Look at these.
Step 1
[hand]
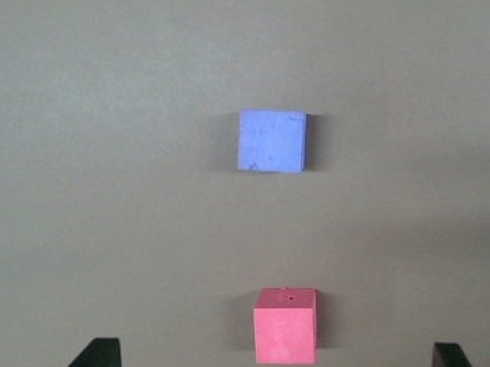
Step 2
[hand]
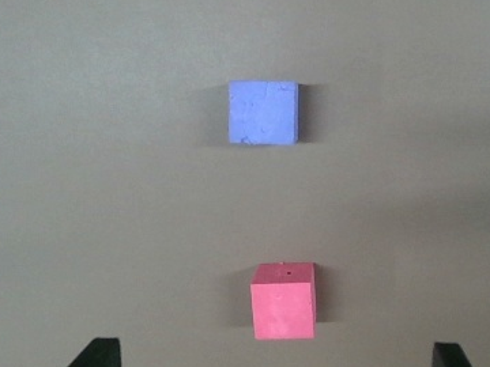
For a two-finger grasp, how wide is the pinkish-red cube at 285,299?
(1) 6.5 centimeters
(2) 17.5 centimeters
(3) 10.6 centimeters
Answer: (1) 6.5 centimeters
